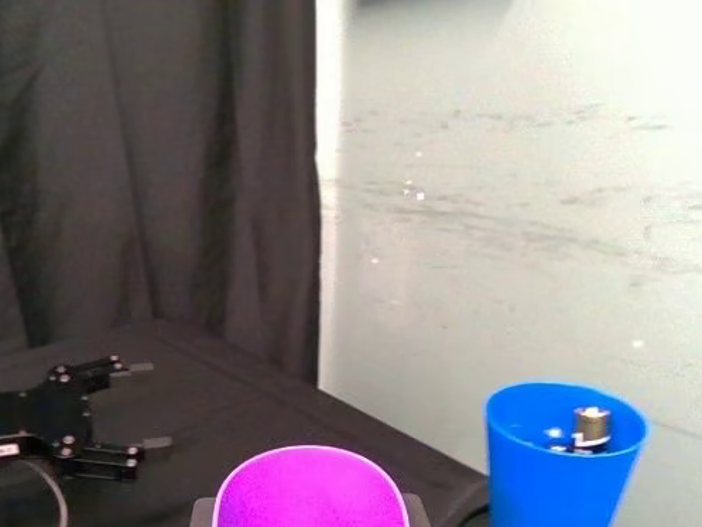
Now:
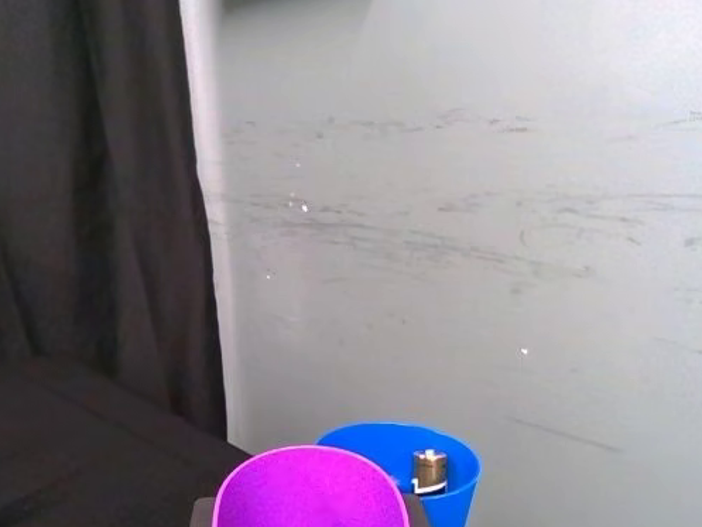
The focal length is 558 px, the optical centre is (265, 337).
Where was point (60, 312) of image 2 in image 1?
[180, 281]
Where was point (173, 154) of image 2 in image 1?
[295, 140]
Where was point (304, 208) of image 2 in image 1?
[419, 196]
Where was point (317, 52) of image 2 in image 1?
[449, 48]
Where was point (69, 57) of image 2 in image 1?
[213, 45]
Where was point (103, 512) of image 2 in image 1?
[243, 450]
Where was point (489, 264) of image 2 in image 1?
[609, 257]
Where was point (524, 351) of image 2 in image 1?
[639, 343]
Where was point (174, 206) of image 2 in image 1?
[291, 189]
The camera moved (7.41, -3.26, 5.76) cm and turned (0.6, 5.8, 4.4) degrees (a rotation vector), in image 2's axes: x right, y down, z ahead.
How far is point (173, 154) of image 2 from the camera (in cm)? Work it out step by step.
Same point in image 1: (295, 140)
Lens distortion: small
Without the rotation = (295, 140) rotated by (-0.6, -5.8, -4.4) degrees = (224, 147)
Shift in x = 224 − 173 = 51 px
Pixels from centre = 224 − 265 = -41 px
Depth = (focal length × move right − pixels from centre × move ahead) / shift = (558 × 7.41 − (-41) × 5.76) / 51 = (4134.78 − (-236.16)) / 51 = 4370.94 / 51 = 85.7 cm
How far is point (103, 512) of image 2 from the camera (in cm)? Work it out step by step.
Same point in image 1: (243, 450)
Lens distortion: small
Without the rotation = (243, 450) rotated by (-0.6, -5.8, -4.4) degrees = (195, 461)
Shift in x = 195 − 103 = 92 px
Pixels from centre = 195 − 265 = -70 px
Depth = (focal length × move right − pixels from centre × move ahead) / shift = (558 × 7.41 − (-70) × 5.76) / 92 = (4134.78 − (-403.2)) / 92 = 4537.98 / 92 = 49.3 cm
